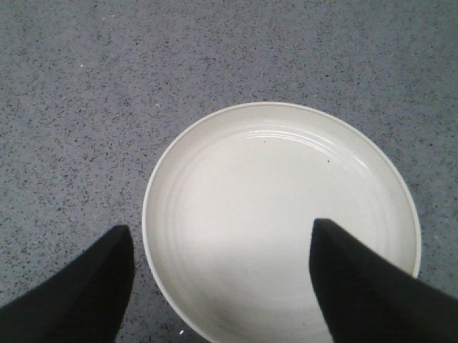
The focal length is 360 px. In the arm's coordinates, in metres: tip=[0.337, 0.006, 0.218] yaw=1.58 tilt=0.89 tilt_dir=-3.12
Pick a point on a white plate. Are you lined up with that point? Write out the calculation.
White plate: at (240, 186)
Spot straight below the gripper: (217, 301)
Error right in the picture ≈ 0.019 m
Error up in the picture ≈ 0.090 m
Picture right, in the arm's axes = (cos(yaw), sin(yaw)) = (cos(1.58), sin(1.58)) = (-0.009, 1.000)
Picture up, in the arm's axes = (-sin(yaw), cos(yaw)) = (-1.000, -0.009)
Move = error right × picture right + error up × picture up = 0.019 × (-0.009, 1.000) + 0.090 × (-1.000, -0.009) = (-0.090, 0.018) m
Target = tip + move = (0.337, 0.006) + (-0.090, 0.018) = (0.247, 0.024) m
Distance to move = √((-0.090)² + 0.018²) = 0.092 m
Lined up (within 0.02 m)? 0.092 ≥ 0.02, so no
